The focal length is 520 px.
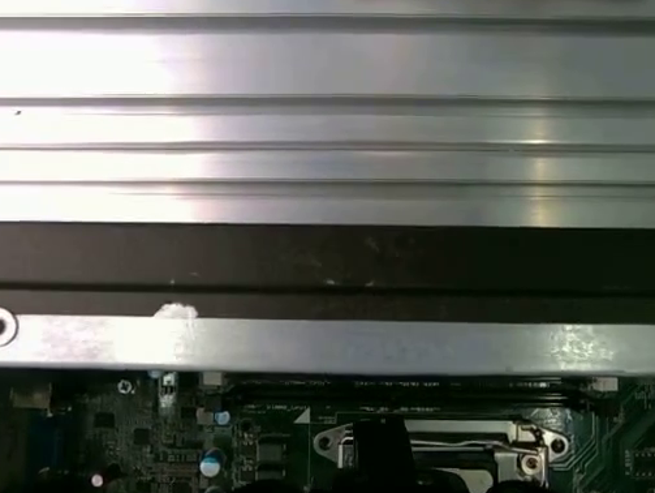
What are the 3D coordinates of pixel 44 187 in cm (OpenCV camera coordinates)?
(-13.3, -2.8, 24.8)

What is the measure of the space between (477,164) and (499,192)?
0.055 feet

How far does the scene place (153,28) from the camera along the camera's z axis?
0.248 metres

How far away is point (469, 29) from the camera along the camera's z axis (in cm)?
24.2

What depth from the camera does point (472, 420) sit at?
205 millimetres

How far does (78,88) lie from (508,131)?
0.205 metres

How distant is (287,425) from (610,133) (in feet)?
0.652

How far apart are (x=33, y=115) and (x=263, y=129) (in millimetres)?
110

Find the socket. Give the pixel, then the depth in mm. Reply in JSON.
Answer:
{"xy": [522, 445], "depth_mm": 201}

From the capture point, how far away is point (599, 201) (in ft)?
0.784

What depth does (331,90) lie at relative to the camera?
244 millimetres

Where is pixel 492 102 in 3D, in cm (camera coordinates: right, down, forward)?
(7.9, -6.8, 24.1)

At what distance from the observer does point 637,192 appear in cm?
23.8

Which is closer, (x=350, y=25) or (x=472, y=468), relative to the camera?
(x=472, y=468)

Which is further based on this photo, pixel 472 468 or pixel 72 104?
pixel 72 104

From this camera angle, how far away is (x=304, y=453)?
0.210m

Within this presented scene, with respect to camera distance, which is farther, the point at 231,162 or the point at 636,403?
the point at 231,162

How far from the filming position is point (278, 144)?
0.808 ft
